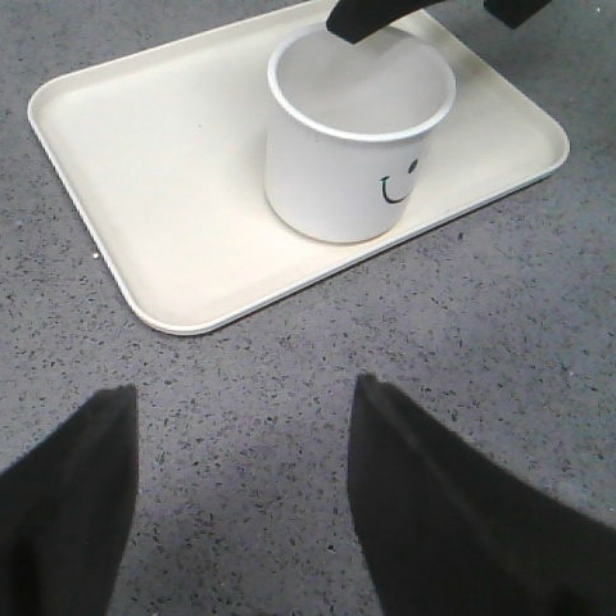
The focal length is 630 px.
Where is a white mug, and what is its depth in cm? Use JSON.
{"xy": [359, 108], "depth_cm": 37.3}
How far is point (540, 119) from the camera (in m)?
0.422
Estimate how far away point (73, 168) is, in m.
0.392
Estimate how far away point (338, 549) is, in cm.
27.3
